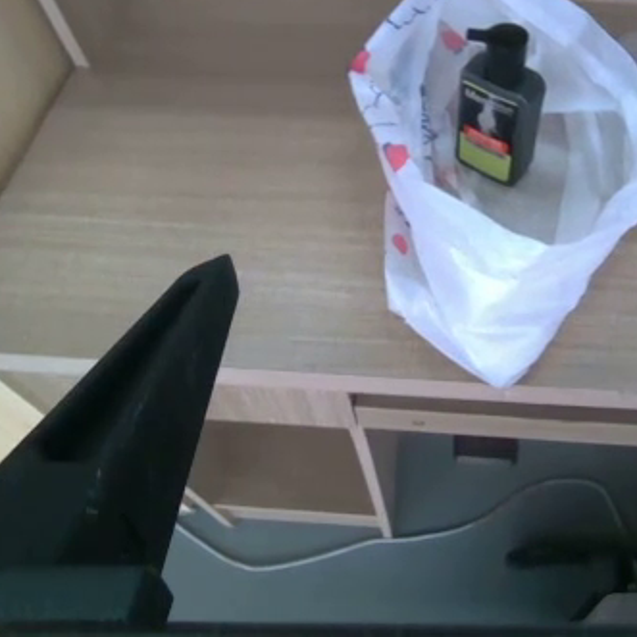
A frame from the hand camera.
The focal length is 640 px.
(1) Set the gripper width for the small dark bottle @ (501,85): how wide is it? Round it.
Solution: 6 cm
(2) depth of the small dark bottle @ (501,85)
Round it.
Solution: 48 cm
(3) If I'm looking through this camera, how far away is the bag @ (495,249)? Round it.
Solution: 38 cm
